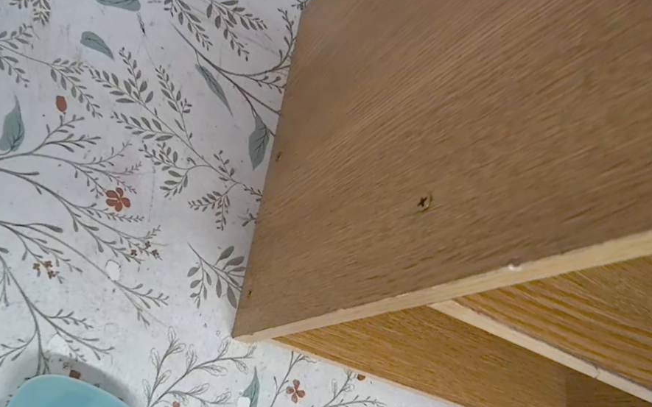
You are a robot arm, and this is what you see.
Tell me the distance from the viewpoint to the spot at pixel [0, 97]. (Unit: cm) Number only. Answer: 27.9
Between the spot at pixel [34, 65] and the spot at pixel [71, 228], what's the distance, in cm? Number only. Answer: 9.8
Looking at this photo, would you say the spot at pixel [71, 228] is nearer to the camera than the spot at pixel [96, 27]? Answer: Yes
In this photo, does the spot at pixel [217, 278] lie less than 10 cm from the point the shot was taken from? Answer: No
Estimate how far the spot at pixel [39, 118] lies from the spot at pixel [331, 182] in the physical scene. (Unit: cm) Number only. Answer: 17.9
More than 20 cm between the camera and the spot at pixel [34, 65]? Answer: Yes
